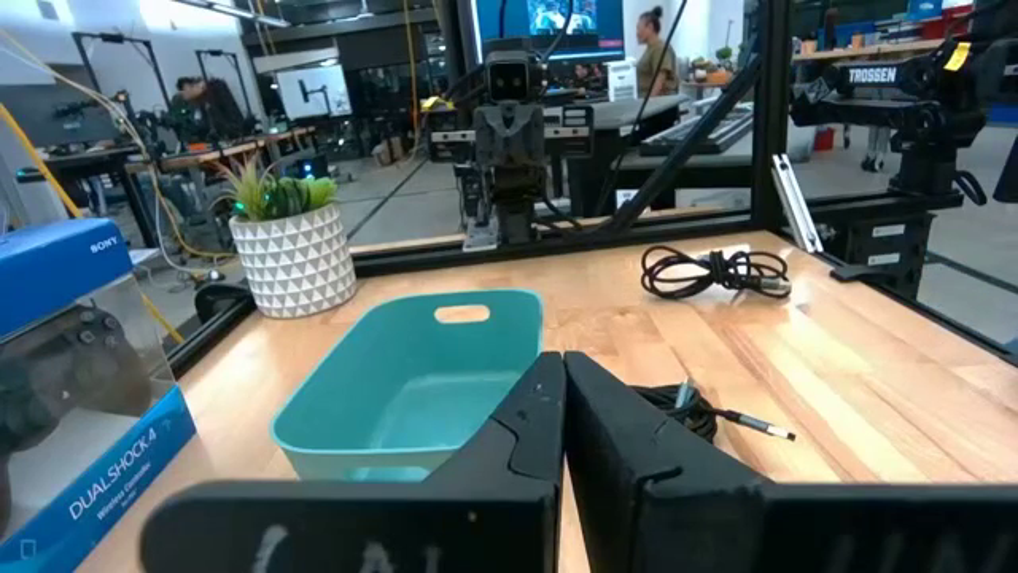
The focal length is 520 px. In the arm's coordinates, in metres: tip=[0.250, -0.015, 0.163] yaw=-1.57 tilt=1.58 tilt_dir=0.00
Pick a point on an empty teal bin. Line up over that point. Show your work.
Empty teal bin: pixel (411, 390)
Spot straight below the gripper: below the picture
Offset right in the picture: about -0.124 m
Offset up in the picture: about 0.296 m
Picture right, in the arm's axes = (cos(yaw), sin(yaw)) = (cos(-1.57), sin(-1.57)) = (0.001, -1.000)
Picture up, in the arm's axes = (-sin(yaw), cos(yaw)) = (1.000, 0.001)
Move = offset right * picture right + offset up * picture up = -0.124 * (0.001, -1.000) + 0.296 * (1.000, 0.001) = (0.296, 0.124) m
Target = tip + move = (0.250, -0.015) + (0.296, 0.124) = (0.546, 0.109) m
Distance to move = sqrt(0.296^2 + 0.124^2) = 0.321 m
Lined up before moving (within 0.02 m)? 0.321 >= 0.02, so no
